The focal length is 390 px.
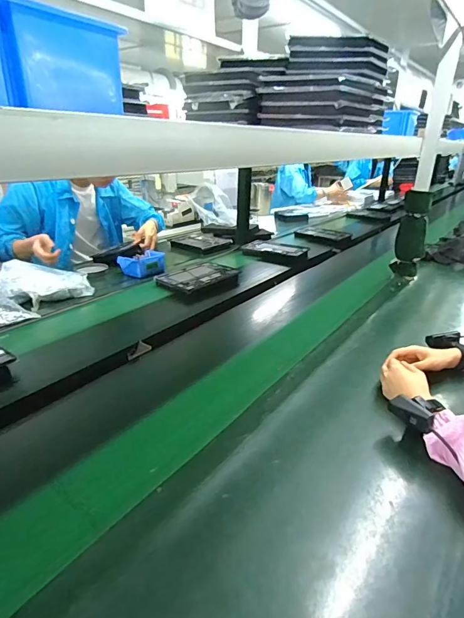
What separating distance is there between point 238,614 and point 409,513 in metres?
0.27

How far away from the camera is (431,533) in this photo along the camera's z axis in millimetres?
503

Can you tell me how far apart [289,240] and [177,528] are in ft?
5.03

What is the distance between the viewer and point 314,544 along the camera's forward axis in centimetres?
48.8

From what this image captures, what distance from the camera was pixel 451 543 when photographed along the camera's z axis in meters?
0.49

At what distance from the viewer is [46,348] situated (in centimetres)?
115.3

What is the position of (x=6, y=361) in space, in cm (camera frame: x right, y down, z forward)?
(-44.9, 10.4, 77.8)

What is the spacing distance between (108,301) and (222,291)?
36.2 centimetres

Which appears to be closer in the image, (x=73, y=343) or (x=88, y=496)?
(x=88, y=496)

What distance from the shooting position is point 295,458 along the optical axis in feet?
1.97

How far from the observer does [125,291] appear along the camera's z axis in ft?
3.94

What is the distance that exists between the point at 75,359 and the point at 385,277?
104.5 centimetres

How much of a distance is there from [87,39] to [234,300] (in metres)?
0.87

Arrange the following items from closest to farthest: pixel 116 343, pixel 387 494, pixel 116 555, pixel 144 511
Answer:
pixel 116 555 → pixel 144 511 → pixel 387 494 → pixel 116 343

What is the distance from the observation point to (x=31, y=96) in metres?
0.54

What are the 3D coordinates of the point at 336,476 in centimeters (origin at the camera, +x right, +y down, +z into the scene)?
(15.6, 25.0, 58.5)

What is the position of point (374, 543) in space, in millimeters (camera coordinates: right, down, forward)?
(177, 293, 488)

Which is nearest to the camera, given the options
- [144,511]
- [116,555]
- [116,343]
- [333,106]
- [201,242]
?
[116,555]

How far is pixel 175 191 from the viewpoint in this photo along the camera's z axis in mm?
2085

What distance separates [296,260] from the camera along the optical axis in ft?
5.06

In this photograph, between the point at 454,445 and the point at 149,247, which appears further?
the point at 149,247

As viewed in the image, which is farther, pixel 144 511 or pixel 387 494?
pixel 387 494

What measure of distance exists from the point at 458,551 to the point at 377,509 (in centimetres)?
9.9
